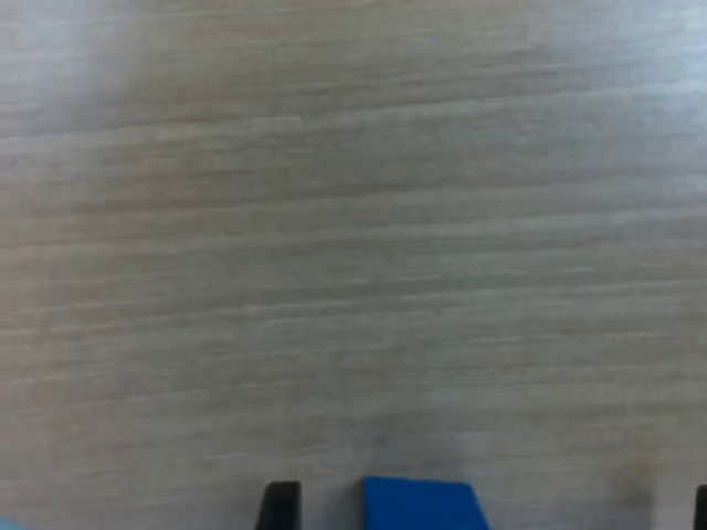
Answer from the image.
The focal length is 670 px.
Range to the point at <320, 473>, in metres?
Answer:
The depth is 0.16 metres.
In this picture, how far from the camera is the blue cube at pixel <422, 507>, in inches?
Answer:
6 inches, roughly.
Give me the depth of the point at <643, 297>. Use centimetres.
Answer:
Its depth is about 16 centimetres.
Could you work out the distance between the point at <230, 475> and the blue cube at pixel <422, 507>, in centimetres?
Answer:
Just about 5 centimetres.
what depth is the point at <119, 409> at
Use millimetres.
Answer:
That's 157 millimetres.
